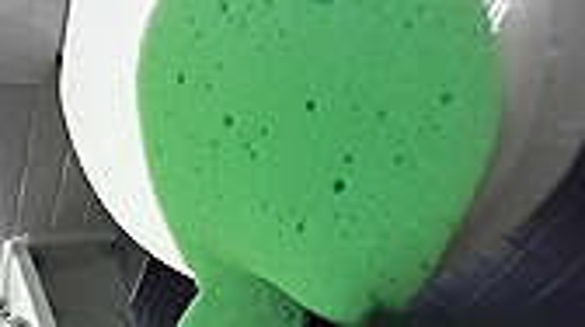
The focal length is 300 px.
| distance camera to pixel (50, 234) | 0.869 metres |
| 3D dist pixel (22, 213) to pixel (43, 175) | 0.126 metres |
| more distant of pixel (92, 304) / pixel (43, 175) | Pixel (92, 304) |
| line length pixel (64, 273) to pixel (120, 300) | 0.188 metres |
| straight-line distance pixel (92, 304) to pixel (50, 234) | 0.251 metres |
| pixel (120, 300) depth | 0.975 metres |
